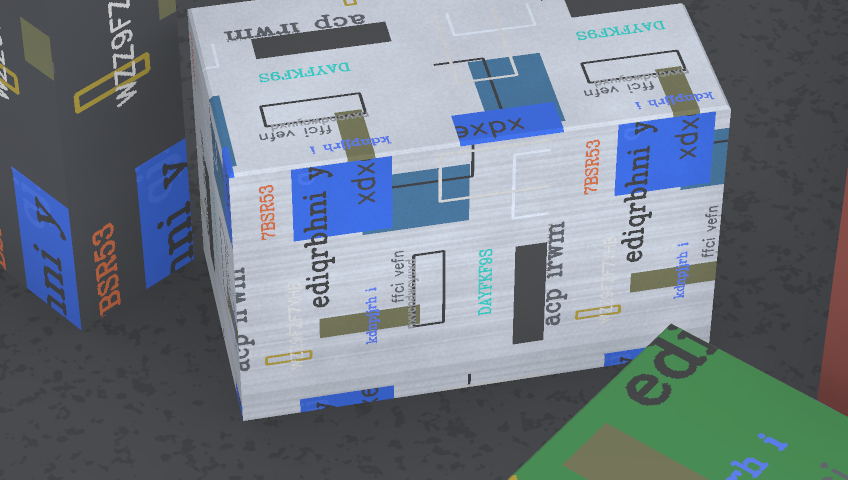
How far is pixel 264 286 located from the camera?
0.685 meters

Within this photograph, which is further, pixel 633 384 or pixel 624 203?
pixel 624 203

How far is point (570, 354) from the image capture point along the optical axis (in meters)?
0.723

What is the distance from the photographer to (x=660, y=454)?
63.2 centimetres

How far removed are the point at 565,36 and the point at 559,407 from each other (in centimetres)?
9.2

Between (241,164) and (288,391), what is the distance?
0.237ft

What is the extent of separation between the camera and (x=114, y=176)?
716 millimetres

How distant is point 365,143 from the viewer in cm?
66.8

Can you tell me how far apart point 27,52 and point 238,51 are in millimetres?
49

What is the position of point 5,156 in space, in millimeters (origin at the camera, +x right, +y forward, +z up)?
(-103, 721, 21)

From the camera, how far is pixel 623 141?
67.8 cm

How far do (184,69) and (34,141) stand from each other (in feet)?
0.379

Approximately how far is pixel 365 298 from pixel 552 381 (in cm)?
5.9

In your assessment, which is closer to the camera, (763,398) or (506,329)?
(763,398)

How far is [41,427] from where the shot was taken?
0.714 meters

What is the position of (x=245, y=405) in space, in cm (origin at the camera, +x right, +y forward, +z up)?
(-4.3, 71.1, -4.0)

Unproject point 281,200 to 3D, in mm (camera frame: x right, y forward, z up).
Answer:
(-33, 669, 9)

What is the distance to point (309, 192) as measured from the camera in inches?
26.33

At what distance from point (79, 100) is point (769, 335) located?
183mm

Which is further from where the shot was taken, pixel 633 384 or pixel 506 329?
pixel 506 329

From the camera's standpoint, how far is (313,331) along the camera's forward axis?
0.699 m
